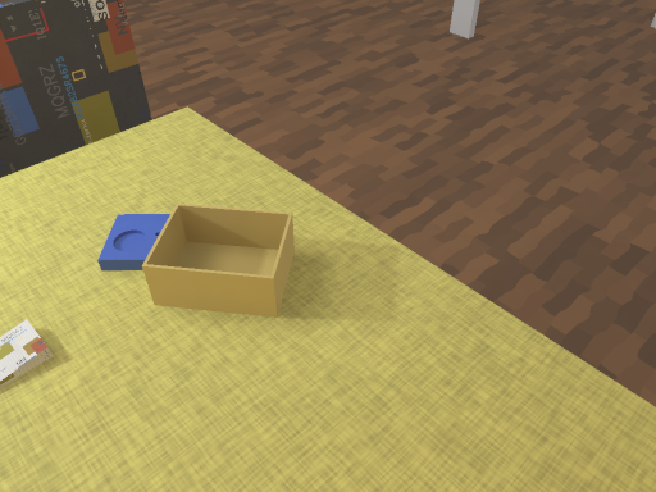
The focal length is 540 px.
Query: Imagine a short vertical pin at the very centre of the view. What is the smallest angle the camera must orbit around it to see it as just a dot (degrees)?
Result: 48°
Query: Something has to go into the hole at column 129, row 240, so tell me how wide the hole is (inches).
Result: 1.3 inches
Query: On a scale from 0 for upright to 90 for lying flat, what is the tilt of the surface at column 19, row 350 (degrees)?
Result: 82°
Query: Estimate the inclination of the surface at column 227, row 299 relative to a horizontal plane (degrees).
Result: 90°
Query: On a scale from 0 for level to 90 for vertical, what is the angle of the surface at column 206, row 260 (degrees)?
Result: 0°
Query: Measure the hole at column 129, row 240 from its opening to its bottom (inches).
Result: 0.2 inches
